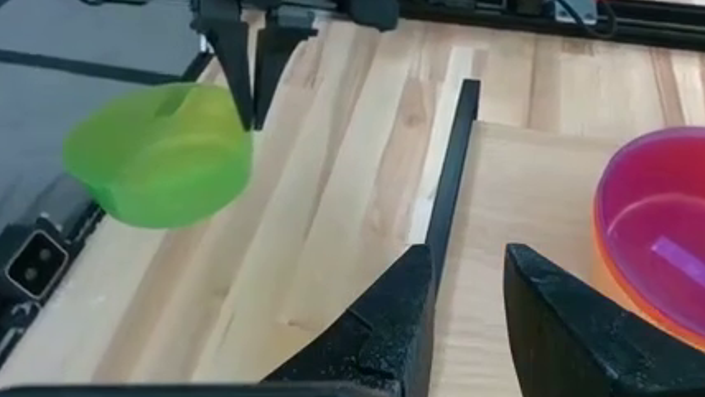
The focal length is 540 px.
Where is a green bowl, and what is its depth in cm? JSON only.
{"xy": [158, 152], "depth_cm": 35.3}
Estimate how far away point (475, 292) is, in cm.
28.1
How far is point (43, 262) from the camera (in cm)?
42.2
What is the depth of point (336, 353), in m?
0.064
